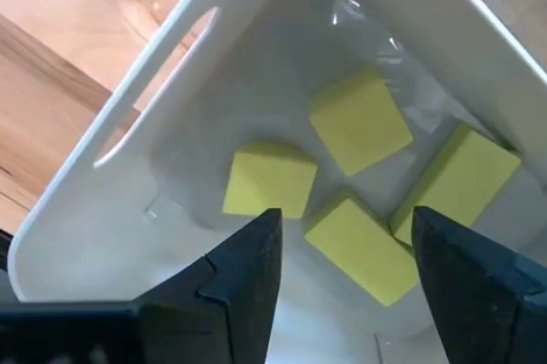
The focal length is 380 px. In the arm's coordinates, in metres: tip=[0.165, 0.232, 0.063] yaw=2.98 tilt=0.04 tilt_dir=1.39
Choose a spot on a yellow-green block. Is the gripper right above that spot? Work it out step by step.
Yellow-green block: at (356, 118)
Where the gripper would land: (342, 156)
Offset right in the image ~ 0.005 m
Offset up in the image ~ 0.016 m
Image right, in the arm's axes = (cos(yaw), sin(yaw)) = (cos(2.98), sin(2.98)) = (-0.987, 0.161)
Image up, in the arm's axes = (-sin(yaw), cos(yaw)) = (-0.161, -0.987)
Move = offset right * image right + offset up * image up = 0.005 * (-0.987, 0.161) + 0.016 * (-0.161, -0.987) = (-0.008, -0.015) m
New position = tip + move = (0.165, 0.232) + (-0.008, -0.015) = (0.157, 0.217) m
Length of the move = sqrt((-0.008)**2 + (-0.015)**2) = 0.017 m
Lined up (within 0.02 m)? 0.017 < 0.02, so yes
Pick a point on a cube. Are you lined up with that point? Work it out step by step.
Cube: at (274, 169)
Where the gripper would land: (342, 156)
Offset right in the image ~ -0.029 m
Offset up in the image ~ -0.009 m
Image right, in the arm's axes = (cos(yaw), sin(yaw)) = (cos(2.98), sin(2.98)) = (-0.987, 0.161)
Image up, in the arm's axes = (-sin(yaw), cos(yaw)) = (-0.161, -0.987)
Move = offset right * image right + offset up * image up = -0.029 * (-0.987, 0.161) + (-0.009) * (-0.161, -0.987) = (0.030, 0.004) m
New position = tip + move = (0.165, 0.232) + (0.030, 0.004) = (0.195, 0.236) m
Length of the move = sqrt(0.030**2 + 0.004**2) = 0.030 m
Lined up (within 0.02 m)? 0.030 >= 0.02, so no
